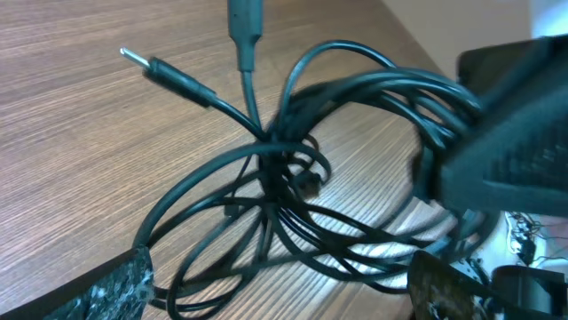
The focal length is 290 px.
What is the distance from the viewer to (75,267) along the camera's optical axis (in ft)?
0.886

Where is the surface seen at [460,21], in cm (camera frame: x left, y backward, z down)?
(-42.9, -69.4, -33.9)

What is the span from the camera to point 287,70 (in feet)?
1.652

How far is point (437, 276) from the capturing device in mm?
79

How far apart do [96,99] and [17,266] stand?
19.0 cm

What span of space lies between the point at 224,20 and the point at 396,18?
1.677 feet

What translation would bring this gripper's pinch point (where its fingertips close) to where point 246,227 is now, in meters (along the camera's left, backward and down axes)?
(0.046, -0.262, 0.048)

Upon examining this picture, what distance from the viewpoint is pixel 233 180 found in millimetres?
376

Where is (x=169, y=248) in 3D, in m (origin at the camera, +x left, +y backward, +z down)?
(0.125, -0.311, 0.095)

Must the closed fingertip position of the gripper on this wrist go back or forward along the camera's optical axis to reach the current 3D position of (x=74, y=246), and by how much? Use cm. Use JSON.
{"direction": "forward", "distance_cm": 18.1}

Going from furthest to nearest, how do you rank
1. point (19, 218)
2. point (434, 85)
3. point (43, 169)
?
point (43, 169) → point (19, 218) → point (434, 85)

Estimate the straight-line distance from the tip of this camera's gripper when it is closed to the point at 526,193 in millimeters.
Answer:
86

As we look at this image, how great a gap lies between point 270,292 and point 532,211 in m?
0.296

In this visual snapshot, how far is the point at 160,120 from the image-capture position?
0.366 meters

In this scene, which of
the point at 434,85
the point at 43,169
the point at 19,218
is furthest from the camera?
the point at 43,169

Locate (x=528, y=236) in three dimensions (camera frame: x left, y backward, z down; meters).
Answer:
(-1.783, -2.075, 0.555)

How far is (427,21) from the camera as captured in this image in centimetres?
74.1

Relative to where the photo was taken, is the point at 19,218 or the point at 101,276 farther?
the point at 19,218

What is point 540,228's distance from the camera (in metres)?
2.065

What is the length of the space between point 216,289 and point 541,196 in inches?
11.85

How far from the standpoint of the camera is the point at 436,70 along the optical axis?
0.748 metres

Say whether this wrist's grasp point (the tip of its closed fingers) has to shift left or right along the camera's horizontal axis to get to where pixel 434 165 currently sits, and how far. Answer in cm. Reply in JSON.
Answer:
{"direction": "right", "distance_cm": 5.0}

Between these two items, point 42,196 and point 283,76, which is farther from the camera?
point 283,76

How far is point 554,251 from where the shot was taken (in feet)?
6.737

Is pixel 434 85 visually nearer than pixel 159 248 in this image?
Yes

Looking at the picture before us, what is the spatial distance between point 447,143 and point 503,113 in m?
0.019

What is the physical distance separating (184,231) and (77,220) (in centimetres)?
10.4
